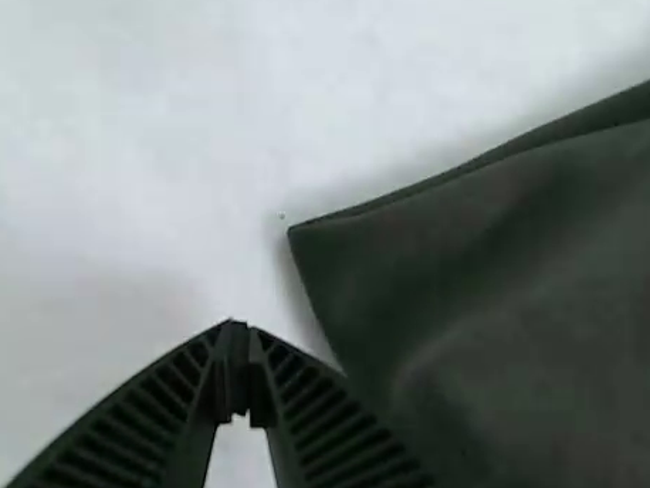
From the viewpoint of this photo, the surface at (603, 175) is 14 centimeters away.
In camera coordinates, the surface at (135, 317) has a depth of 15 centimeters.
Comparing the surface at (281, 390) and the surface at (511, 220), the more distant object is the surface at (511, 220).
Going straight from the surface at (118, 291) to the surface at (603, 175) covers 11 centimeters.
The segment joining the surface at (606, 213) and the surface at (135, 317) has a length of 11 centimeters.
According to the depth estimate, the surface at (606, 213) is 14 centimeters from the camera.
